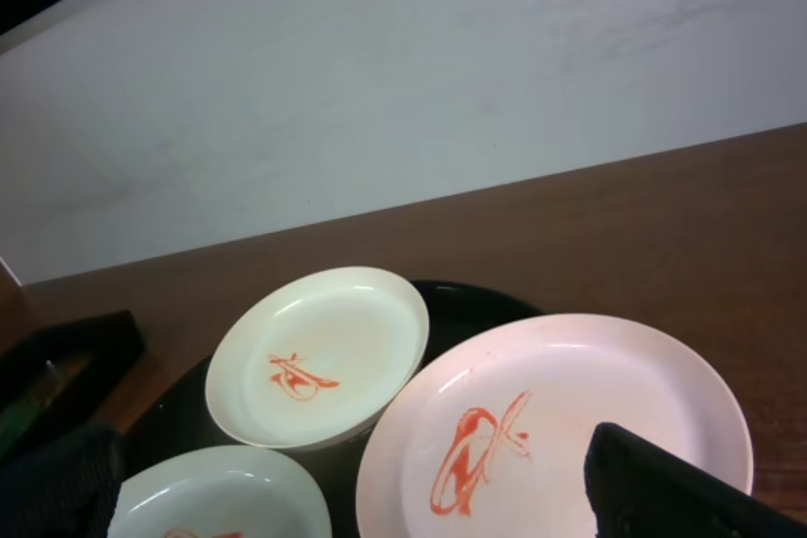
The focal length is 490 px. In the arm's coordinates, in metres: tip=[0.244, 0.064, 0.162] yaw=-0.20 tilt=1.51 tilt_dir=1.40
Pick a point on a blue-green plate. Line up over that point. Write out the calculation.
Blue-green plate: at (221, 501)
Spot straight below the gripper: below the image
Error right in the image ~ -0.148 m
Error up in the image ~ 0.133 m
Image right, in the arm's axes = (cos(yaw), sin(yaw)) = (cos(-0.20), sin(-0.20)) = (0.980, -0.199)
Image up, in the arm's axes = (-sin(yaw), cos(yaw)) = (0.199, 0.980)
Move = error right * image right + error up * image up = -0.148 * (0.980, -0.199) + 0.133 * (0.199, 0.980) = (-0.119, 0.160) m
Target = tip + move = (0.244, 0.064) + (-0.119, 0.160) = (0.125, 0.224) m
Length of the move = sqrt((-0.119)**2 + 0.160**2) = 0.199 m
Lined up to begin with (within 0.02 m)? 0.199 >= 0.02, so no
